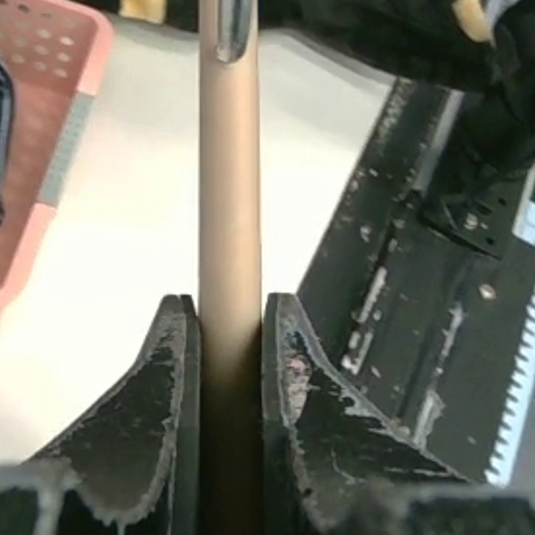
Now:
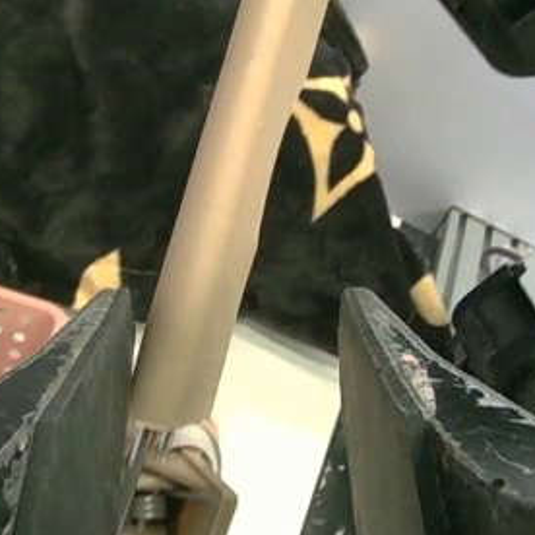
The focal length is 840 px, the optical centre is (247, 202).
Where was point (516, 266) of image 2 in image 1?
out of view
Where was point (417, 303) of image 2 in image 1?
[460, 18]
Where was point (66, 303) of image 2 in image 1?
[113, 10]
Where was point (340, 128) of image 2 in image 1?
out of view
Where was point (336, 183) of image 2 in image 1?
out of view
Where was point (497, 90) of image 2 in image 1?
out of view
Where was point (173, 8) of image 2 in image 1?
out of view
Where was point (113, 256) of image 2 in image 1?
out of view
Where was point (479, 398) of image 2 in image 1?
on the gripper
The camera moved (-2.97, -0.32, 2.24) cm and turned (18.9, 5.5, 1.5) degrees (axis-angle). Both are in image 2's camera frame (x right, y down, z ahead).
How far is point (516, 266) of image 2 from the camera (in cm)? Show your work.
Same point in image 1: out of view, so can't triangulate
Depth by eye ≈ 56.3 cm
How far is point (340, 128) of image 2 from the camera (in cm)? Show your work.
Same point in image 1: out of view, so can't triangulate
Depth by eye ≈ 59.1 cm
